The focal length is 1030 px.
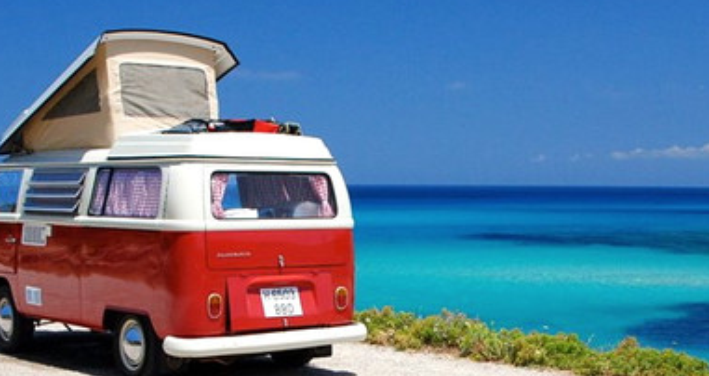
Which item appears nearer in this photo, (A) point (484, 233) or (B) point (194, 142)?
(B) point (194, 142)

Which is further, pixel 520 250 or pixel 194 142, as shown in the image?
pixel 520 250

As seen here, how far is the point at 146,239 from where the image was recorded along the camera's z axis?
363 inches

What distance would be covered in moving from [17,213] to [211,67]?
2.56 meters

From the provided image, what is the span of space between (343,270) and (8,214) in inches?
158

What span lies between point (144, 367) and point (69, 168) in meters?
2.31

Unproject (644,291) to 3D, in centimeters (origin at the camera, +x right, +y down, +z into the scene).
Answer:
(888, 316, 3079)

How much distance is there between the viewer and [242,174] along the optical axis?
9.39m

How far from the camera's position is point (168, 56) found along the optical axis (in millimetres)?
10668

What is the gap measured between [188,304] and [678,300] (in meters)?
21.9

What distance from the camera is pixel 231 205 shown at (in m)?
9.30

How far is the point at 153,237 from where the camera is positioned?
359 inches

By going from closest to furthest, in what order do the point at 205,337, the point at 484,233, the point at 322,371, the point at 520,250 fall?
the point at 205,337
the point at 322,371
the point at 520,250
the point at 484,233

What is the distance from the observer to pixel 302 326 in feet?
30.8

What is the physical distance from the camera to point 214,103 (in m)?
11.1

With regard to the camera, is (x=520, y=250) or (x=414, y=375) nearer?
(x=414, y=375)

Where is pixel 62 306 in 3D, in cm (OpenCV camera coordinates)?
(-288, 118, 1052)

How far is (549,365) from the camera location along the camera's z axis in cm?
1052

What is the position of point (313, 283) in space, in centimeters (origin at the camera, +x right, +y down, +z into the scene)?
(-37, 88, 950)

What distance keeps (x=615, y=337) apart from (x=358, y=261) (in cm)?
2347

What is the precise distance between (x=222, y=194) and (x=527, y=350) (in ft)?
12.4

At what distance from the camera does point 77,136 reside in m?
10.8

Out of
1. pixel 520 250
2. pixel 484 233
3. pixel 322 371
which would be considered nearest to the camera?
pixel 322 371
